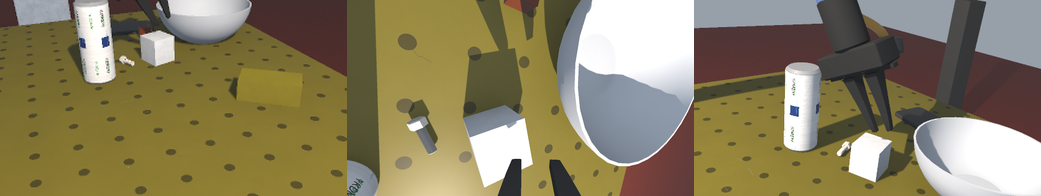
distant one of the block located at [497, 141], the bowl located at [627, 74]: bowl
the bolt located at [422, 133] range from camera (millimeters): 135
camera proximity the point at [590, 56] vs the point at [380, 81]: point at [380, 81]
